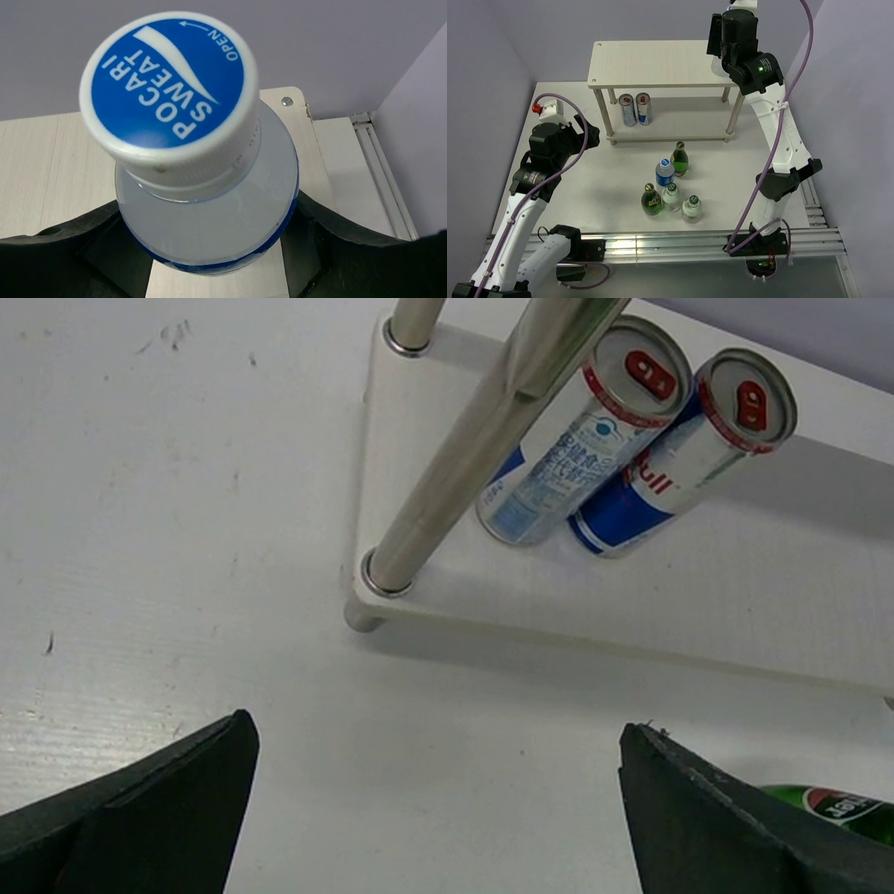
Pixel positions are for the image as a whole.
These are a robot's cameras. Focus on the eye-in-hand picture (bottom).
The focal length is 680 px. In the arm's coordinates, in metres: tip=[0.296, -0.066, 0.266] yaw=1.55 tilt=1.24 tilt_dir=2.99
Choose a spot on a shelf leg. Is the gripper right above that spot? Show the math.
Shelf leg: pixel (509, 417)
Going straight down, the gripper lands at: (285, 826)
Gap right in the picture ≈ 0.032 m
Gap up in the picture ≈ 0.115 m
Picture right, in the arm's axes = (cos(yaw), sin(yaw)) = (cos(1.55), sin(1.55)) = (0.021, 1.000)
Picture up, in the arm's axes = (-sin(yaw), cos(yaw)) = (-1.000, 0.021)
Move = gap right × picture right + gap up × picture up = 0.032 × (0.021, 1.000) + 0.115 × (-1.000, 0.021) = (-0.114, 0.034) m
Target = tip + move = (0.296, -0.066) + (-0.114, 0.034) = (0.182, -0.032) m
Distance to move = √((-0.114)² + 0.034²) = 0.119 m
Lined up (within 0.02 m)? 0.119 ≥ 0.02, so no
